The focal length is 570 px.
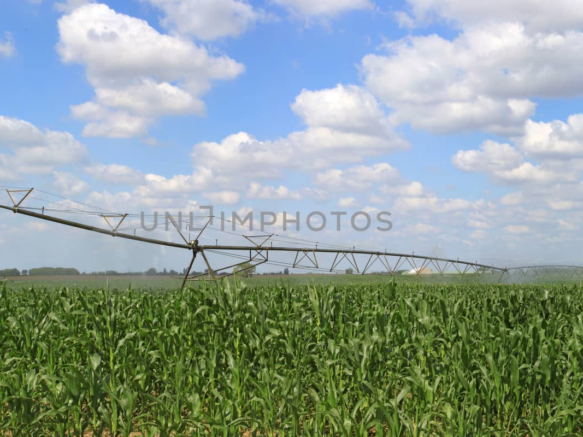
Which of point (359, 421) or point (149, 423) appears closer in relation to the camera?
point (149, 423)

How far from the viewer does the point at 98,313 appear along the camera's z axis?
831 cm

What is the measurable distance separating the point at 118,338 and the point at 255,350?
77.9 inches

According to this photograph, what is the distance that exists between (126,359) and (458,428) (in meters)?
3.91

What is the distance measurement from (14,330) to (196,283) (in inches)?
567

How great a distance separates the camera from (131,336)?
7.28 m

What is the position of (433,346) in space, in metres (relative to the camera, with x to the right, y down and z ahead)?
(2.04, 1.85, 8.36)

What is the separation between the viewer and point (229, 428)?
18.6 ft

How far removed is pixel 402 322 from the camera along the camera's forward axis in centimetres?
883

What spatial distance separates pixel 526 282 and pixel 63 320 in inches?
1615

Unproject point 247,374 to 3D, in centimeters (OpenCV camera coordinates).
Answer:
(-52, 183, 667)

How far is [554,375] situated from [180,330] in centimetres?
473

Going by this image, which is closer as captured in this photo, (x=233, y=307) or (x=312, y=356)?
(x=312, y=356)

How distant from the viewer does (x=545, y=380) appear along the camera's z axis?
22.1 feet

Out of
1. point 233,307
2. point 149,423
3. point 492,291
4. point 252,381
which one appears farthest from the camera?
point 492,291

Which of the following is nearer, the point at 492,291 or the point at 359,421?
the point at 359,421

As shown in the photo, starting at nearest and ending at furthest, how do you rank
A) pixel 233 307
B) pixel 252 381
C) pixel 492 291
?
pixel 252 381, pixel 233 307, pixel 492 291

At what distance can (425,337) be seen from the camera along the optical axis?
25.8 ft

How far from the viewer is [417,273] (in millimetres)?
41925

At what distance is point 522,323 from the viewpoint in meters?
10.1

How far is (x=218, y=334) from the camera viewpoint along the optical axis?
7.88 m

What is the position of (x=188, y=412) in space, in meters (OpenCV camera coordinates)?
(-1.35, 2.55, 7.42)

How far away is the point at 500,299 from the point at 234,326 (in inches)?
228
